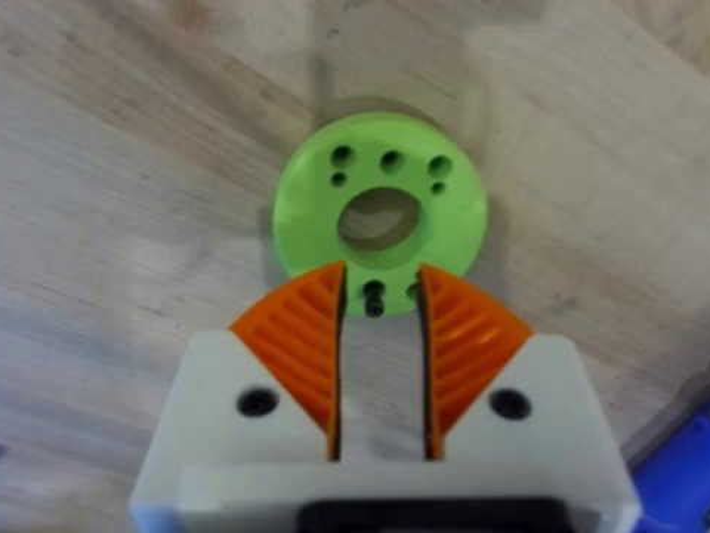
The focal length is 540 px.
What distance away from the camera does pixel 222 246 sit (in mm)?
241

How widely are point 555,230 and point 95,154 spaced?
0.669ft

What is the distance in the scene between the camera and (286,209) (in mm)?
214

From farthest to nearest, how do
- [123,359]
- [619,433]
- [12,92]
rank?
[619,433], [123,359], [12,92]

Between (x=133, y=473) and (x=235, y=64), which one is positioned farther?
(x=133, y=473)

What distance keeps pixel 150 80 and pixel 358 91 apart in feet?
0.261

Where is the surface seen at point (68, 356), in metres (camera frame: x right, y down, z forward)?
(-0.136, 0.042, 0.260)

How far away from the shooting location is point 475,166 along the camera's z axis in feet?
0.773

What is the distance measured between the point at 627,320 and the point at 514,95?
0.142 meters

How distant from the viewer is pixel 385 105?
0.219m

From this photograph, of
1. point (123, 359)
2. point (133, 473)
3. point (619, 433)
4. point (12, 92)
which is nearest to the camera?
point (12, 92)

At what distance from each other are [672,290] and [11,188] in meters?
0.313

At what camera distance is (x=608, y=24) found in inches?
8.37

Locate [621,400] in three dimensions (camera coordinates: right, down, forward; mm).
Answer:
(155, 78, 311)

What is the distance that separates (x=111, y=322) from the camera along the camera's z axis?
254 mm

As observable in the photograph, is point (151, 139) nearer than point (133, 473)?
Yes

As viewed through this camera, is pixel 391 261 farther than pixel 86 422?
No

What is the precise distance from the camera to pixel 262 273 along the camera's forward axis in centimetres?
25.0

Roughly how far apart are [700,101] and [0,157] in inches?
11.48

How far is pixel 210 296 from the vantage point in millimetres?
253

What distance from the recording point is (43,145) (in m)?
0.214

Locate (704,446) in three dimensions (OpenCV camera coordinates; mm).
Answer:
(195, 101, 298)

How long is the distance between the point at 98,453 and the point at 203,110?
0.636 ft
